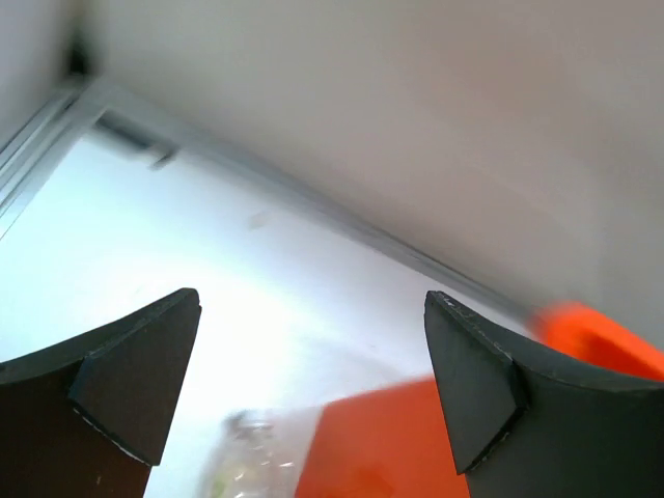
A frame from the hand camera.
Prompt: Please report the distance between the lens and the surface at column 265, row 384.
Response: 53.3cm

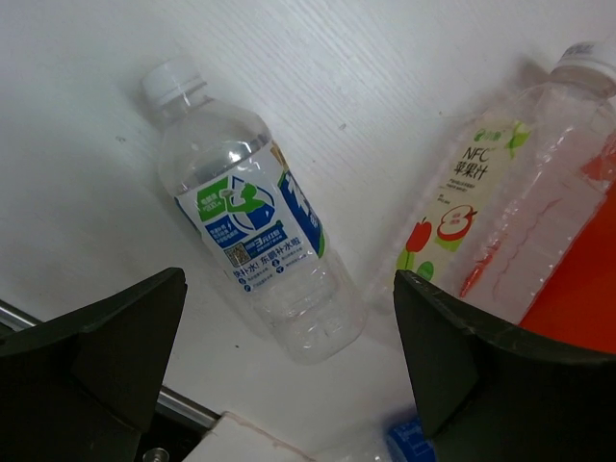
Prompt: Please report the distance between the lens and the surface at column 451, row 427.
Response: 9.2cm

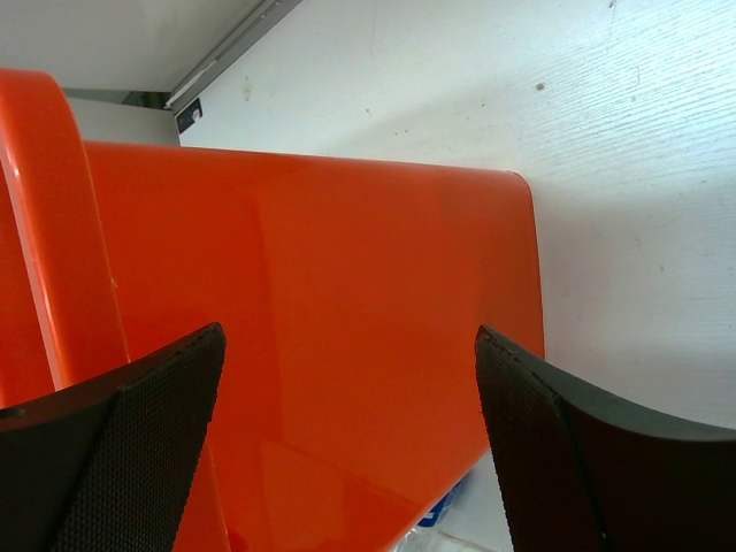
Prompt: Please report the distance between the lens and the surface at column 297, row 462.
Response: 20.4cm

